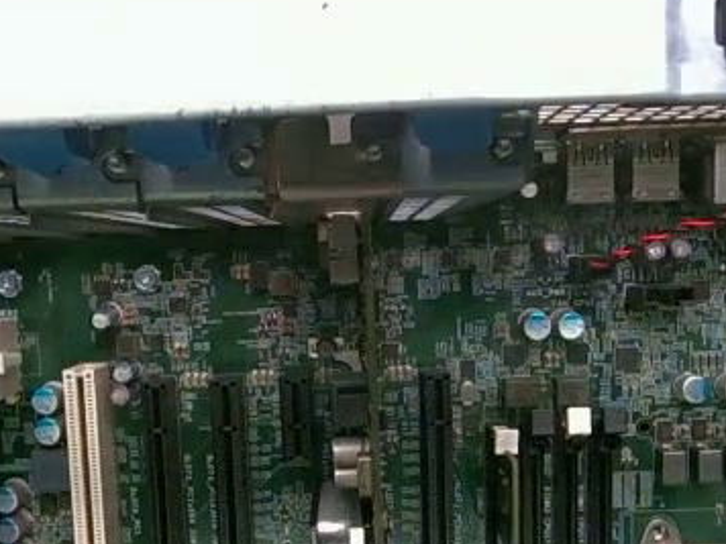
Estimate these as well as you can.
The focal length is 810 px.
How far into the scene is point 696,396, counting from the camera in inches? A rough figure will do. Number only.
9
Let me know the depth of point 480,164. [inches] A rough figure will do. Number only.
5
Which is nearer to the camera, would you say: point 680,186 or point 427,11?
point 427,11
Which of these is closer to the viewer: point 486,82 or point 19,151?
point 486,82
